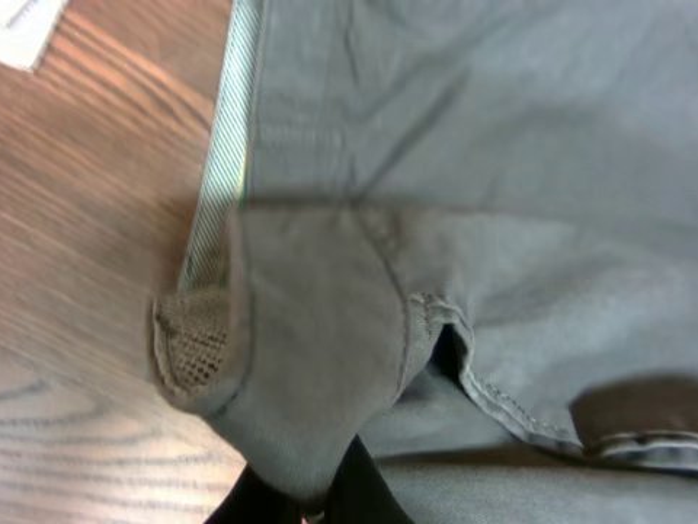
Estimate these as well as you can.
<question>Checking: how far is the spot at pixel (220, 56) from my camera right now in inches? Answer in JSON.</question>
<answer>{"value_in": 9.0}</answer>
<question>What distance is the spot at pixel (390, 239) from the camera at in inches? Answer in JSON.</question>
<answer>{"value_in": 9.9}</answer>
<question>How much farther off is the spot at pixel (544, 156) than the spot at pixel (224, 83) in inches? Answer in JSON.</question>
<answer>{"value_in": 2.0}</answer>
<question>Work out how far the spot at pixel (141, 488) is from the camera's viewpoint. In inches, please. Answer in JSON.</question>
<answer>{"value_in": 9.6}</answer>
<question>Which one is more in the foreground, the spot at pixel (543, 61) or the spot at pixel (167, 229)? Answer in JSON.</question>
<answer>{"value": "spot at pixel (167, 229)"}</answer>
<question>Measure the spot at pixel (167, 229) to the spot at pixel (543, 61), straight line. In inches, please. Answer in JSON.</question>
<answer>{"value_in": 8.9}</answer>
